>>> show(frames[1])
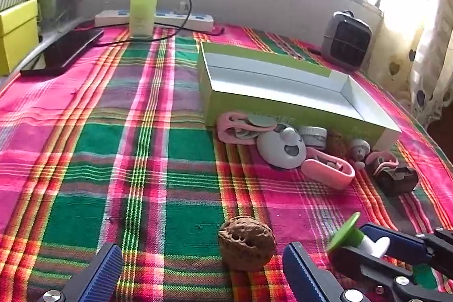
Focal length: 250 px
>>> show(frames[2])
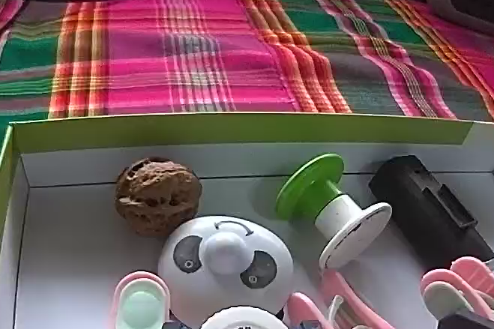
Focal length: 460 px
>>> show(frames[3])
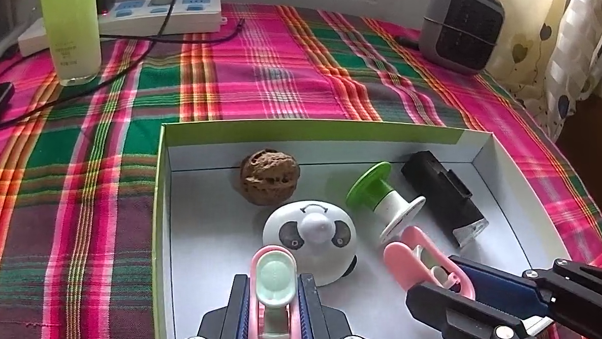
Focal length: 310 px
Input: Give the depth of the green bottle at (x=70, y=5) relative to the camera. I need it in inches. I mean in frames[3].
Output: 6.6
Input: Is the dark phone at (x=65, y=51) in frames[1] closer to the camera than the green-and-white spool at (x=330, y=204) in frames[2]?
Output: No.
